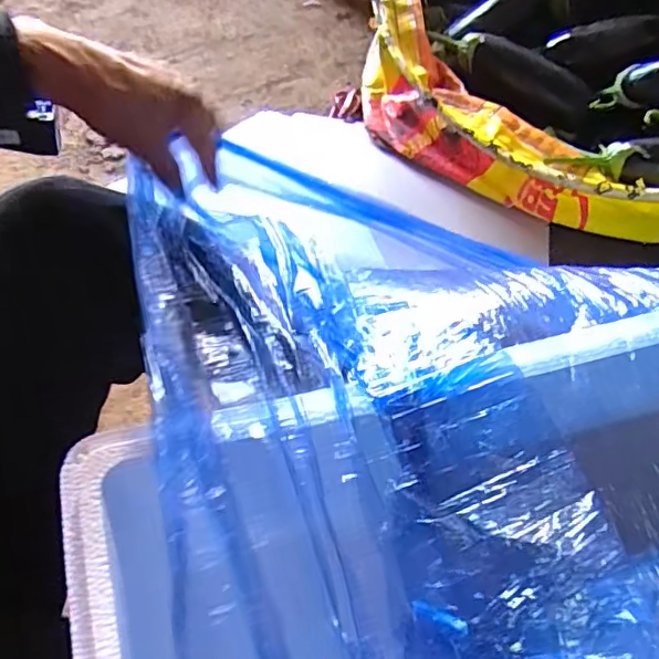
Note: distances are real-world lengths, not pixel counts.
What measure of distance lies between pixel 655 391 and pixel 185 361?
0.916 ft

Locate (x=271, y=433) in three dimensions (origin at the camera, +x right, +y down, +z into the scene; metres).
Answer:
(-0.032, 0.060, 0.357)

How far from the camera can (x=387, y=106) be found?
0.878 metres

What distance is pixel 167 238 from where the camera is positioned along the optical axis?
1.438ft

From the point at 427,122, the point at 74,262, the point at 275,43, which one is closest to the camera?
the point at 74,262

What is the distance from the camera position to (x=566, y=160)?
0.724m

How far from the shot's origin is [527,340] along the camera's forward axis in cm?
38.6

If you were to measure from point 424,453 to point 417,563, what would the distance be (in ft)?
0.191

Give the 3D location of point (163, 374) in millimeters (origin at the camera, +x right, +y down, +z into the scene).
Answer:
(-87, 24, 337)

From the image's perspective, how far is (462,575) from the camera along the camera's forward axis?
12.74 inches

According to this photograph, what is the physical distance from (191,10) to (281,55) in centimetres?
18.9

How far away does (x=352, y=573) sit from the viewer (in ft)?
1.043

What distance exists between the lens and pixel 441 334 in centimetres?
38.7

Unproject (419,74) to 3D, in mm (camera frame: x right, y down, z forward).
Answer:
(111, -306, 761)

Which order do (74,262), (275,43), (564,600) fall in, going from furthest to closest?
(275,43) > (74,262) > (564,600)

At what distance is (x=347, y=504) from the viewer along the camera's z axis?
1.069ft

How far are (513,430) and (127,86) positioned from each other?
307mm

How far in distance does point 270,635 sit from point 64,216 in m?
0.286

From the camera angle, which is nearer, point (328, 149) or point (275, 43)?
point (328, 149)

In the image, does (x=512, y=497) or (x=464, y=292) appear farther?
(x=464, y=292)

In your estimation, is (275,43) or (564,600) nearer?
(564,600)

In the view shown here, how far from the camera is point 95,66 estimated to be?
37.6 cm
